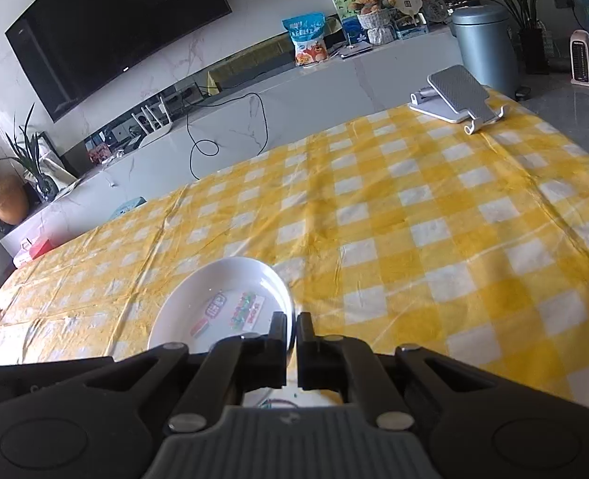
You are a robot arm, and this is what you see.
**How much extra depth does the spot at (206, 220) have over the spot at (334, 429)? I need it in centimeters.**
The spot at (206, 220) is farther by 40.0 cm.

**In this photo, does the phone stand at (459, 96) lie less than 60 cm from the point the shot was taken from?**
Yes.

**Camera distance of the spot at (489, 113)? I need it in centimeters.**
About 36.2 cm.

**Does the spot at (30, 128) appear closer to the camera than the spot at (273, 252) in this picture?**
No.

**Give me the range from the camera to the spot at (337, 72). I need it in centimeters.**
138.1 cm or so.

